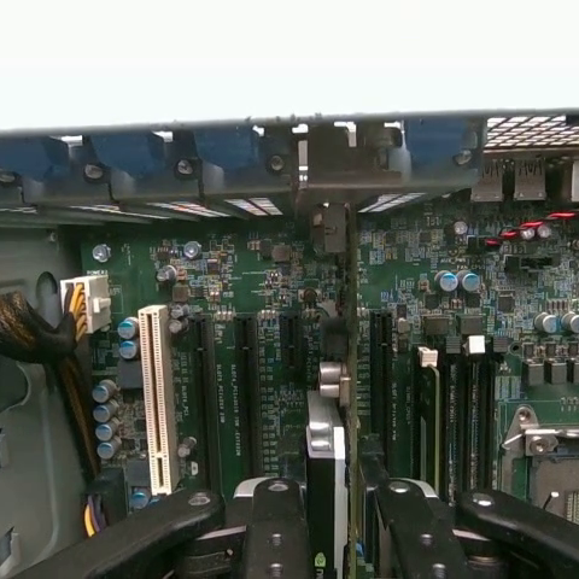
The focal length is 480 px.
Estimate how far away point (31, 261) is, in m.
0.191
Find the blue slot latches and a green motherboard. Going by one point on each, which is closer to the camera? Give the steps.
Blue slot latches: at (218, 151), depth ≈ 9.3 cm
Green motherboard: at (244, 291), depth ≈ 21.7 cm
Comparison: 9.3 < 21.7
Answer: blue slot latches
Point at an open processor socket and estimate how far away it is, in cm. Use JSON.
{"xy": [577, 466], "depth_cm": 22.2}
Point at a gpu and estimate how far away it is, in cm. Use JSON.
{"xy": [328, 440], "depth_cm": 14.6}
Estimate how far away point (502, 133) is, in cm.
14.9
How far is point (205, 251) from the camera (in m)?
0.216
